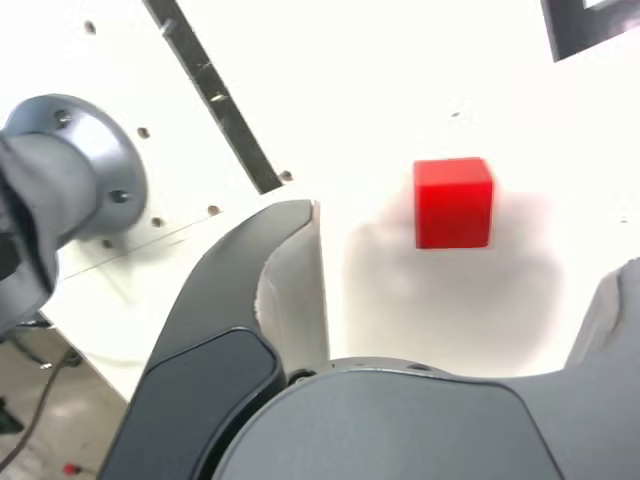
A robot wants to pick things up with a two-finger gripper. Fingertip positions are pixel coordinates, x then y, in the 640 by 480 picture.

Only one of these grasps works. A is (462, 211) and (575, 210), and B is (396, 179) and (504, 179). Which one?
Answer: B

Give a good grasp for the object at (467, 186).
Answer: [[395, 197], [504, 193]]

